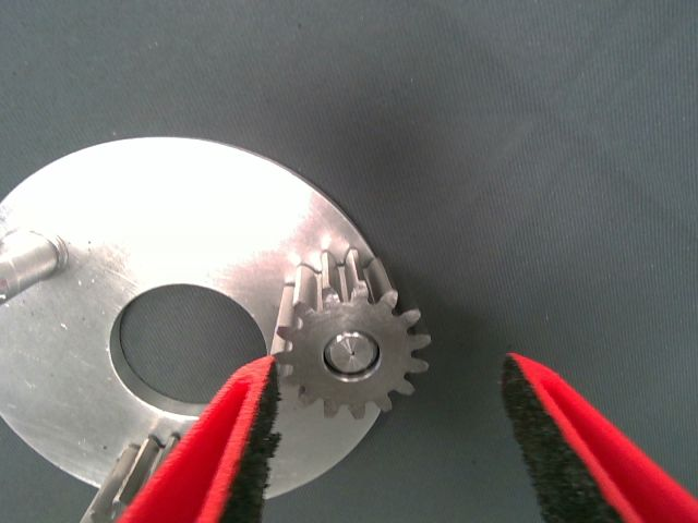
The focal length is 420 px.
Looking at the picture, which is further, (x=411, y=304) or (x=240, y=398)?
(x=411, y=304)

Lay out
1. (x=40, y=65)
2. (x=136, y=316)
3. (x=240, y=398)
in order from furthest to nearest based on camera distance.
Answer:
1. (x=136, y=316)
2. (x=40, y=65)
3. (x=240, y=398)

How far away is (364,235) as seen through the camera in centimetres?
13.4

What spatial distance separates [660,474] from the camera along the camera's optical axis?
2.26 inches

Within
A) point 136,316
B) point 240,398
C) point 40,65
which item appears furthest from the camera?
point 136,316

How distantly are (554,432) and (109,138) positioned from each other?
0.131 m

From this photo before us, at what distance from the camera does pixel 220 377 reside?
14.7 cm

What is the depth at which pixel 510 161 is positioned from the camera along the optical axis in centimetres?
12.9

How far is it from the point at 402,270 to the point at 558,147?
2.42 inches

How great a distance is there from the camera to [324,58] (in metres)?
0.116

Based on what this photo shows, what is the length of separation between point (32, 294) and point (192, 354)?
0.051m

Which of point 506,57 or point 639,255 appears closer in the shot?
point 506,57

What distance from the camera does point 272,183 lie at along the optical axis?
0.399 feet

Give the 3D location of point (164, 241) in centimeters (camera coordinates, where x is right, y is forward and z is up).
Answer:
(-5.5, 12.4, 0.8)

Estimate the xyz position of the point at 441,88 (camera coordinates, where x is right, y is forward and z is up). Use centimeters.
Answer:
(2.6, 12.1, 5.2)

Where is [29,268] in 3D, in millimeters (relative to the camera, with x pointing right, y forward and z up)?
(-83, 107, 0)

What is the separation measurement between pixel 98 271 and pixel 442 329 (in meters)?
0.112

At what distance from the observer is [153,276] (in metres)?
0.127

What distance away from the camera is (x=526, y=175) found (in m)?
0.131

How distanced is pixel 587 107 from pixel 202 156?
11.5cm

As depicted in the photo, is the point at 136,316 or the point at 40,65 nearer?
the point at 40,65

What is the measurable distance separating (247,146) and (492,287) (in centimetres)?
9.2

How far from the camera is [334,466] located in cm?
16.6
